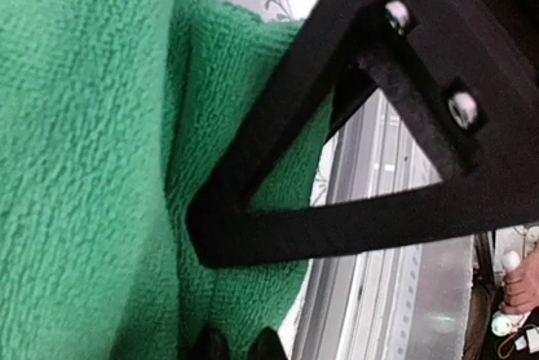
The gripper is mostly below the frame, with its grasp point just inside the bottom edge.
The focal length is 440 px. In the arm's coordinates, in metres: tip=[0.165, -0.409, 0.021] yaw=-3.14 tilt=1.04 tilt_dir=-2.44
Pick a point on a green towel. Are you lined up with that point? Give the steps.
Green towel: at (38, 97)
Going straight down, the gripper lands at: (237, 347)
Gap right in the picture ≈ -0.051 m
Gap up in the picture ≈ 0.050 m
Picture right, in the arm's axes = (cos(yaw), sin(yaw)) = (cos(-3.14), sin(-3.14)) = (-1.000, -0.002)
Picture up, in the arm's axes = (-sin(yaw), cos(yaw)) = (0.002, -1.000)
Move = gap right × picture right + gap up × picture up = -0.051 × (-1.000, -0.002) + 0.050 × (0.002, -1.000) = (0.051, -0.050) m
New position = tip + move = (0.165, -0.409) + (0.051, -0.050) = (0.216, -0.459) m
Length of the move = √(0.051² + (-0.050)²) = 0.071 m
Lined up (within 0.02 m)? 0.071 ≥ 0.02, so no
